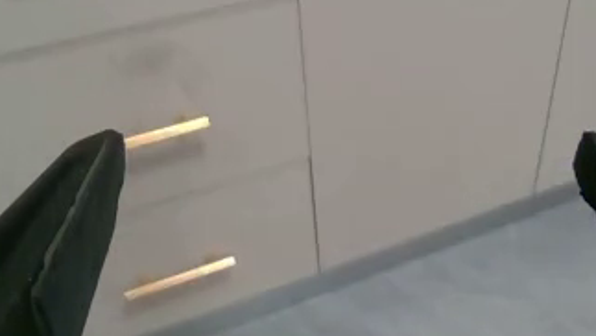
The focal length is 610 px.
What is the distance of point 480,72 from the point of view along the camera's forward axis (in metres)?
0.84

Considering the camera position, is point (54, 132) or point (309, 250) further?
point (309, 250)

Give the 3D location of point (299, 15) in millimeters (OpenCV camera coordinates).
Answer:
(2, -170, 670)

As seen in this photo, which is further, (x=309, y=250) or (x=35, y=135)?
(x=309, y=250)

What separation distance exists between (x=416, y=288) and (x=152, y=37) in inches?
22.58

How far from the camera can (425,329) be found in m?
0.91

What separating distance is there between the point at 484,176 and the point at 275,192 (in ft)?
1.24

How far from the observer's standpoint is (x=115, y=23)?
0.59 metres

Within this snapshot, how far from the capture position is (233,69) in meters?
0.67

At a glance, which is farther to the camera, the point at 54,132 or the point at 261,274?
the point at 261,274

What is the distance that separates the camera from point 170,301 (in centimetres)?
84.6

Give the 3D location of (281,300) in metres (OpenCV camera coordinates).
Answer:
(-0.026, 0.204, 0.933)

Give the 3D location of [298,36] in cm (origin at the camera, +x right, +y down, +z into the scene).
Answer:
(0.0, -15.0, 68.4)

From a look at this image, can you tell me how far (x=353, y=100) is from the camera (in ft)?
2.53

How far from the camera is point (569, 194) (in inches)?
43.32

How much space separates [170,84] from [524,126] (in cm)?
57.7

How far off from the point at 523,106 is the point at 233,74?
0.48 meters

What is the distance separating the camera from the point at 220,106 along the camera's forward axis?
27.35 inches

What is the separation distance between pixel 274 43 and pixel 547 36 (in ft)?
1.38

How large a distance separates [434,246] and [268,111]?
43.9 cm

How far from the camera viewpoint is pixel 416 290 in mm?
950
